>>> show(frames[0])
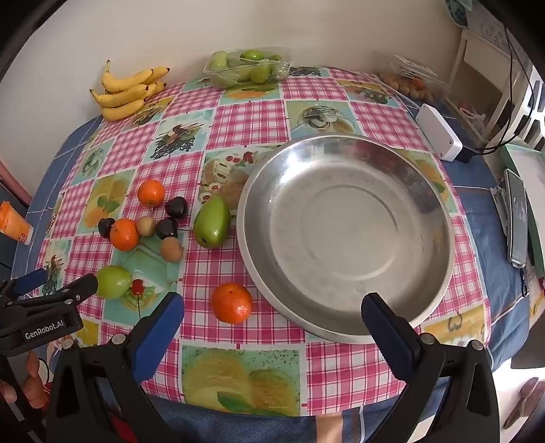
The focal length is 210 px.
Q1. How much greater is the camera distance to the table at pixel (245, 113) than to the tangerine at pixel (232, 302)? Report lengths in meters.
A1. approximately 0.148 metres

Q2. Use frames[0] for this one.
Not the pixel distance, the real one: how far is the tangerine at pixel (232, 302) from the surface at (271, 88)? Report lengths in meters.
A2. approximately 0.387 metres

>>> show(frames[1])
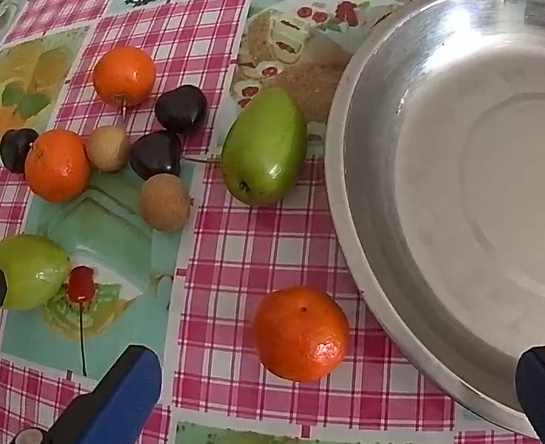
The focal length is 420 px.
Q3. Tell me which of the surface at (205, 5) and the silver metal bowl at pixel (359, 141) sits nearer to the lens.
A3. the silver metal bowl at pixel (359, 141)

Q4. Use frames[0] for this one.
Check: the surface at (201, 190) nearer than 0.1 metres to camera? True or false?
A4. false

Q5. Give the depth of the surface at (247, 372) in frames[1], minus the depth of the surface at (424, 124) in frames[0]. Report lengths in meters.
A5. -0.097 metres

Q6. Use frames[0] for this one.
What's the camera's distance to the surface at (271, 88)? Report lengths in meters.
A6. approximately 0.339 metres

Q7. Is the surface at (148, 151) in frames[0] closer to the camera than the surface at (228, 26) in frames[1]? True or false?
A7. false

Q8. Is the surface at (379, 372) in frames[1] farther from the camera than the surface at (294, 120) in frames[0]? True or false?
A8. false

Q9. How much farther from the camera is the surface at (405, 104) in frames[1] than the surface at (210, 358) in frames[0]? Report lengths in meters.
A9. 0.028 metres

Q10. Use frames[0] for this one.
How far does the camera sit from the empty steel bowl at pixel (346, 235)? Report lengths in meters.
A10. approximately 0.209 metres

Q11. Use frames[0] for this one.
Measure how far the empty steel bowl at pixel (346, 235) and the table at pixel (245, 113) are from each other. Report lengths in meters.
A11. approximately 0.258 metres

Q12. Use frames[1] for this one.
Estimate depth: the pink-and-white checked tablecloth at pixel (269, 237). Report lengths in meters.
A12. approximately 0.189 metres

